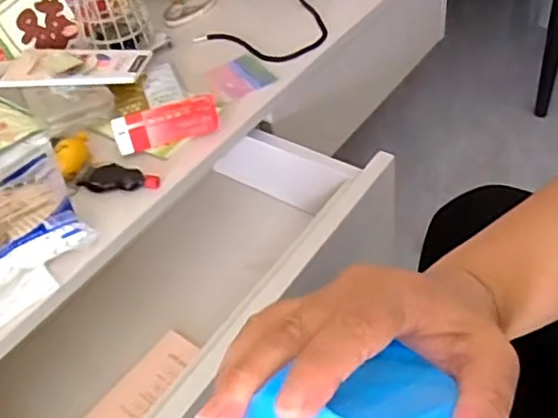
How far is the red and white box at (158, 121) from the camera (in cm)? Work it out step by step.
Opposite edges: (114, 138), (218, 110)
Actual size ≈ 11.9 cm
Size in the image = √((218 − 114)² + (138 − 110)²) = 108 px
Focal length ≈ 620 px
Depth = focal length × actual size ÷ size in the image = 620 × 11.9 ÷ 108 = 68.3 cm
